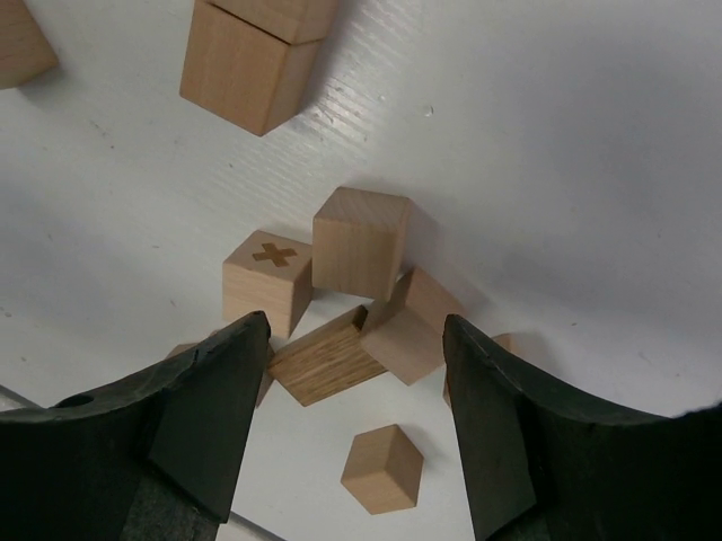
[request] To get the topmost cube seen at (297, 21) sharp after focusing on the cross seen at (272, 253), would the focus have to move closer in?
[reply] yes
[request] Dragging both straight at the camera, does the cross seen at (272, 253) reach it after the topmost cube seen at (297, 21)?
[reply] yes
